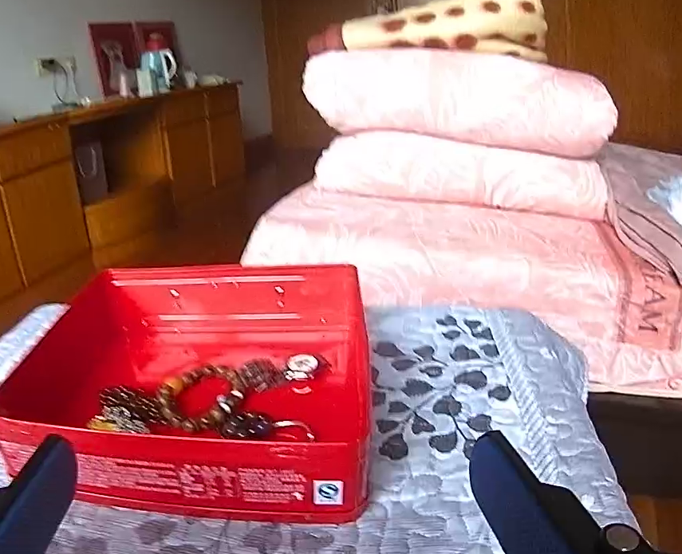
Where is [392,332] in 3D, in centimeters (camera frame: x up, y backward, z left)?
(-5.1, -45.7, -4.8)

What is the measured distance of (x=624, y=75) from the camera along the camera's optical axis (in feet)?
8.803

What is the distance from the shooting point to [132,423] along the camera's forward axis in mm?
313

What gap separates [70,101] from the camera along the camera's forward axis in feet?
6.902

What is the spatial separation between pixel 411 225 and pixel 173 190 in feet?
5.854

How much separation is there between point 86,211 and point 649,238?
1922mm

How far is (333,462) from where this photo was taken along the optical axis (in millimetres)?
238

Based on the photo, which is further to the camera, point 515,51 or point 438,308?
point 515,51

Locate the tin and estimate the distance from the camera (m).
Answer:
(194, 464), 0.239 m

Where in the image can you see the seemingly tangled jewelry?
(210,400)

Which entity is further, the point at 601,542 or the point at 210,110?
the point at 210,110

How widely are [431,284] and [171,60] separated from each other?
2083 millimetres

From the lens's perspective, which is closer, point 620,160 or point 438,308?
point 438,308

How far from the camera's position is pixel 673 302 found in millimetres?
682

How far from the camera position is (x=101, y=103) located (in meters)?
1.793

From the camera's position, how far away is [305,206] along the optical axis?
98.1cm

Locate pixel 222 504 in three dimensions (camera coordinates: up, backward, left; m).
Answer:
(-0.130, -0.252, 0.065)

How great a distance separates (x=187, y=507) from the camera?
253 millimetres

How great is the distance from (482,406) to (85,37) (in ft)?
8.791
